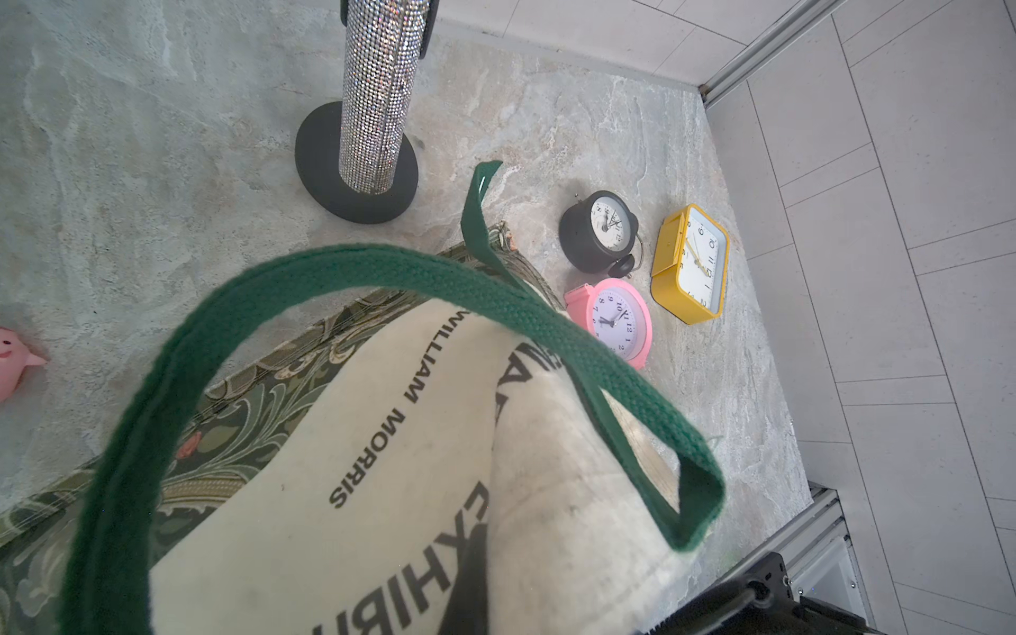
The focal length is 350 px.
Can I get the width of the small black clock at (598, 228)? Roughly is fine.
around 4 in
depth of the pink clock at (608, 309)
Roughly is fine.
around 17 in
Where along the depth axis is the yellow box clock at (689, 261), counting from the camera? Roughly is fine.
around 20 in
